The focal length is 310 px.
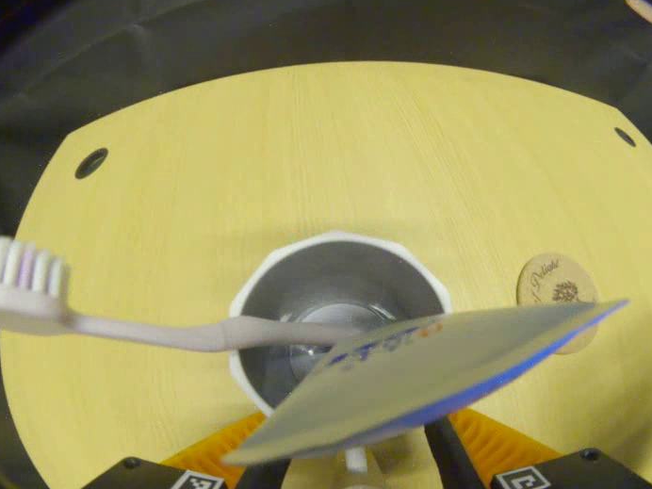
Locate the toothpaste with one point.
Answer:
(409, 369)

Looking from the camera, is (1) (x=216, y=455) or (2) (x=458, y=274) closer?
(1) (x=216, y=455)

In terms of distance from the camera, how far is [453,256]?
0.214 metres

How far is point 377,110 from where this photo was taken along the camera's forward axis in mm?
299

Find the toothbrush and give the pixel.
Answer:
(129, 330)

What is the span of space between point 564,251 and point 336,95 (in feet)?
1.005

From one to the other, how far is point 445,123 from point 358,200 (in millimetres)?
156

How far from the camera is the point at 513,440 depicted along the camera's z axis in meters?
0.070

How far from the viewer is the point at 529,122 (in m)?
0.293

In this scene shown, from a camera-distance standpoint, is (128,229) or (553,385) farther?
(128,229)

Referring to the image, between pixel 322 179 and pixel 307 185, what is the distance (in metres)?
0.014

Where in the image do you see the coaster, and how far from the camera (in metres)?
(558, 287), 0.187 metres

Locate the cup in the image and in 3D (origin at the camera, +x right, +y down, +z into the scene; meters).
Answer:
(338,313), at (0.007, 0.047, 0.176)

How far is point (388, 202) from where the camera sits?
9.44 inches

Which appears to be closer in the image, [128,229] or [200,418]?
[200,418]

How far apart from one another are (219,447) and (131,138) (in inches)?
16.60

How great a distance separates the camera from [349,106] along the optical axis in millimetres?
305

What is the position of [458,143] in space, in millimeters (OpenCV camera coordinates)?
(131, -121, 272)

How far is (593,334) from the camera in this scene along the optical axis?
169 millimetres

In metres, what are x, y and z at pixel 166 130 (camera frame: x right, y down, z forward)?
(-0.206, -0.170, 0.323)

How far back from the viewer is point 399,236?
0.224 meters
